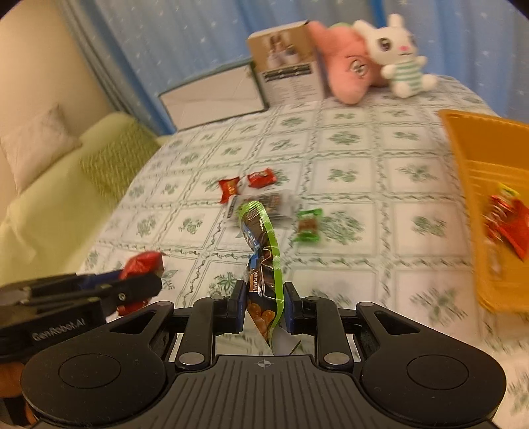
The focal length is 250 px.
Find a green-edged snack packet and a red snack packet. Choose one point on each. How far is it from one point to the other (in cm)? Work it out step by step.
Green-edged snack packet: at (265, 304), depth ≈ 12.8 cm
Red snack packet: at (260, 179), depth ≈ 33.5 cm
Difference in the image plane ≈ 10.8 cm
Depth difference = 33.5 - 12.8 = 20.7 cm
Straight-line distance = √(difference in the image plane² + depth difference²) = √(10.8² + 20.7²) = 23.3 cm
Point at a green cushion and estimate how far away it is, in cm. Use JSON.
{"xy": [111, 167], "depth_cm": 103.1}
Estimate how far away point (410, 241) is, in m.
0.21
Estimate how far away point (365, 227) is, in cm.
24.2
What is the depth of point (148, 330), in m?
0.07
